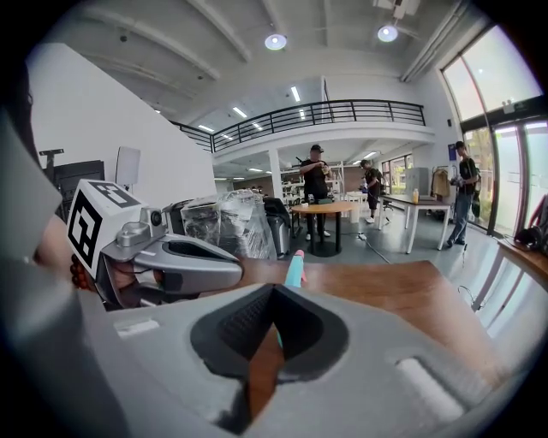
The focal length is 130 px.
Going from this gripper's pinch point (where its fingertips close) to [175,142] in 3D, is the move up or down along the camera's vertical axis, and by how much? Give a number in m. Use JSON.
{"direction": "up", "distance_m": 1.323}

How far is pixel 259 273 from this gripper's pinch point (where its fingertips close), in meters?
0.396

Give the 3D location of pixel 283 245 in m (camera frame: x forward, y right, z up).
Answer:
(1.744, 0.118, -0.348)

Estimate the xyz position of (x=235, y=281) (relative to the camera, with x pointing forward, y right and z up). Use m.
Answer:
(0.124, -0.041, -0.064)

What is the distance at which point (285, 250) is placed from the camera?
179.5 centimetres

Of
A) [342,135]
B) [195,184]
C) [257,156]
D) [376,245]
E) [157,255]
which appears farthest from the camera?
[257,156]

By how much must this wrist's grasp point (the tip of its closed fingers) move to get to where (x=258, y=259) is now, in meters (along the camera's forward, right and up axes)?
(0.463, -0.070, -0.128)

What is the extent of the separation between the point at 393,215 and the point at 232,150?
5.538 m

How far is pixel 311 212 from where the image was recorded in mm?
1493

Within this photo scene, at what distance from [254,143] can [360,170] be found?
4.769 metres

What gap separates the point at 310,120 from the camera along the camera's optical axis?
310.5cm

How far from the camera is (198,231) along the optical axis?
2.690 ft

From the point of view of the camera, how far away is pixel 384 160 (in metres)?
4.770

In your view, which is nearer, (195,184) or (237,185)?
(195,184)

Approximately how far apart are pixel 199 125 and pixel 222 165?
272.9 centimetres

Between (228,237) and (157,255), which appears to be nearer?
(157,255)

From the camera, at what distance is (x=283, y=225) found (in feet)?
5.690

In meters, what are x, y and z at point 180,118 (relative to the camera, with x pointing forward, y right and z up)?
(3.954, -4.075, 4.352)

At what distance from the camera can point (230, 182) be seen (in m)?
6.115

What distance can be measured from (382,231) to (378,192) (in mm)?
990

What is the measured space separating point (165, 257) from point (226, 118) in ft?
22.601

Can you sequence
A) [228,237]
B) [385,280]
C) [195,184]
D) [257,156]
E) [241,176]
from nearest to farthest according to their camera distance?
[385,280] < [228,237] < [195,184] < [257,156] < [241,176]

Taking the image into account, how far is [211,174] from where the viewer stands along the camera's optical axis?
2525 mm

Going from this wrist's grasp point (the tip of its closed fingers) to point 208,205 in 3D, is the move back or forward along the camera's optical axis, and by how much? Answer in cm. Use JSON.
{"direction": "forward", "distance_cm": 64.5}

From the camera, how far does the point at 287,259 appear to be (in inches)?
70.74

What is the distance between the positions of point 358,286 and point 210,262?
0.423m

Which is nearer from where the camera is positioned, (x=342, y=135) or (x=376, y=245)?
(x=376, y=245)
